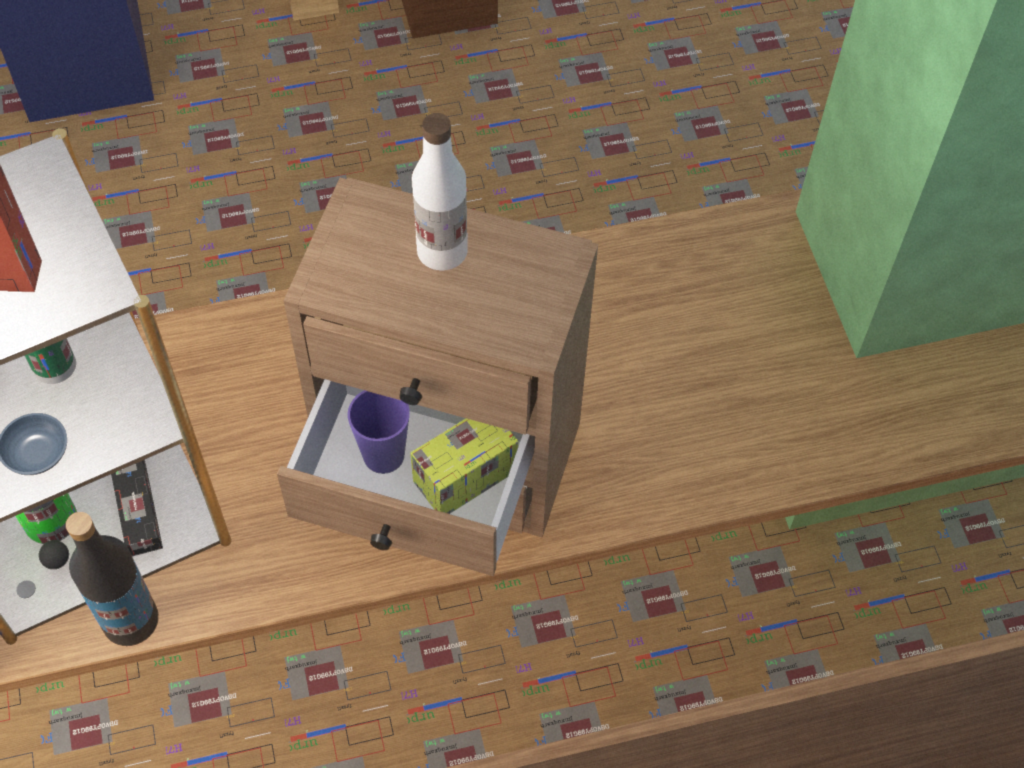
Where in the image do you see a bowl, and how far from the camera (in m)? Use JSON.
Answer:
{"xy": [32, 444], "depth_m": 1.869}

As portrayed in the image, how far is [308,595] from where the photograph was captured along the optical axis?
6.916 ft

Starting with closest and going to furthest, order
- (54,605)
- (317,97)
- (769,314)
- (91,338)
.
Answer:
(91,338) → (54,605) → (769,314) → (317,97)

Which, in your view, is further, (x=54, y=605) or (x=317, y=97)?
(x=317, y=97)

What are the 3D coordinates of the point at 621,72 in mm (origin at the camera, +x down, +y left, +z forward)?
(-673, -237, 3372)

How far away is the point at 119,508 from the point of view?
2.118 metres

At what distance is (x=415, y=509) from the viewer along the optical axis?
6.110 feet

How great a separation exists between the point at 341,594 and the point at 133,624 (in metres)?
0.276

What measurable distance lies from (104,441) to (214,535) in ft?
1.010

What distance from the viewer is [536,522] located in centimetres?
211.9

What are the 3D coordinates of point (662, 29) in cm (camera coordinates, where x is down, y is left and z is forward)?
(-78.0, -33.1, 343.5)

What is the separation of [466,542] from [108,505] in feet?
1.882

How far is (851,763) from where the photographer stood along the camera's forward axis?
2.280 metres

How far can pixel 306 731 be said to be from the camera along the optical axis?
8.630 feet

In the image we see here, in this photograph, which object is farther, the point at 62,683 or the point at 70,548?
the point at 62,683

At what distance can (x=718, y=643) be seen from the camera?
271.8 cm

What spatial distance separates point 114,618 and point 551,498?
0.595m

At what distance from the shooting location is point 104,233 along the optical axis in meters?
1.670
